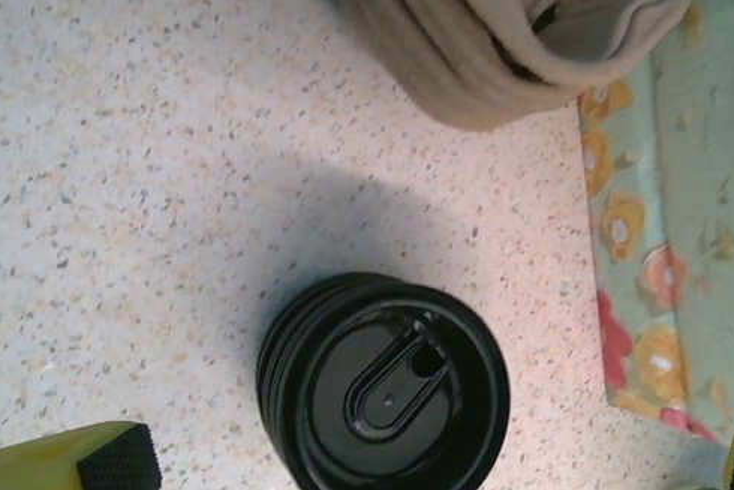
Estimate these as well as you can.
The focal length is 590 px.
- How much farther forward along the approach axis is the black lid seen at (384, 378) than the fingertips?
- Around 110mm forward.
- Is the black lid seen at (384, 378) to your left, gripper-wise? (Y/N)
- Y
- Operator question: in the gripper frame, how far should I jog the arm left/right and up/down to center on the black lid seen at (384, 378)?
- Move 20mm left and 79mm down.
